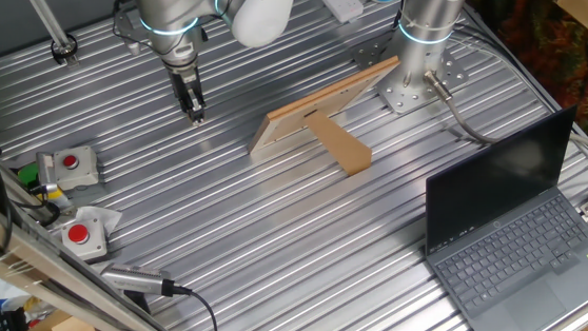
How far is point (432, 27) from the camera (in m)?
1.037
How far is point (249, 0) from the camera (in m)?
0.732
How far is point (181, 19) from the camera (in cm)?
81.3
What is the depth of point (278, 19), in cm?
76.9
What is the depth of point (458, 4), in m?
0.996
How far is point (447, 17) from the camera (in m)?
1.014
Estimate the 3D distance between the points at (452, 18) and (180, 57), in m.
0.570
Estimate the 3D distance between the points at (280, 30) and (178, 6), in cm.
16.9
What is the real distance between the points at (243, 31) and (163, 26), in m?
0.154
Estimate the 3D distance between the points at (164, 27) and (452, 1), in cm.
56.3
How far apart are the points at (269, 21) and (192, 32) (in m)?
0.172
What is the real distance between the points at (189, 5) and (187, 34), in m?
0.060
